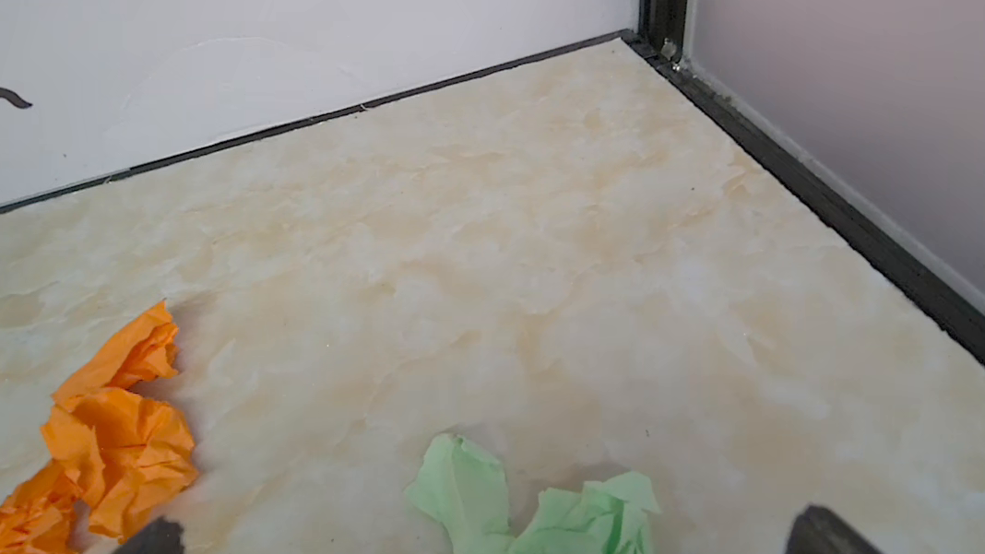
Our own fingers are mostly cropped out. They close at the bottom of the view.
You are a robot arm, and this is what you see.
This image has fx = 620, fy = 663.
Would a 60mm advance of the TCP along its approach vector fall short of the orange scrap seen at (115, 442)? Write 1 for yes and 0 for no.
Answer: 1
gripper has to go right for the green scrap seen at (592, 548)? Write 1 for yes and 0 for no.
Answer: 1
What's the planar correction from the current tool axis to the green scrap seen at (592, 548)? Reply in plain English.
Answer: The alignment correction needed for the green scrap seen at (592, 548) in gripper coordinates is 1.5in right and 4.1in down.
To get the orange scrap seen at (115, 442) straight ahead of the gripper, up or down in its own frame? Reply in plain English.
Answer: For pointing at the orange scrap seen at (115, 442), the required vertical shift in the tool frame is down.
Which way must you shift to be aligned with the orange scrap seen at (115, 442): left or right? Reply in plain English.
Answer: To bring the tool in line with the orange scrap seen at (115, 442), nudge it left.
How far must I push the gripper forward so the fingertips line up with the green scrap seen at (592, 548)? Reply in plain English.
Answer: Along where the gripper points, the separation between its tips and the green scrap seen at (592, 548) is 2.9in.
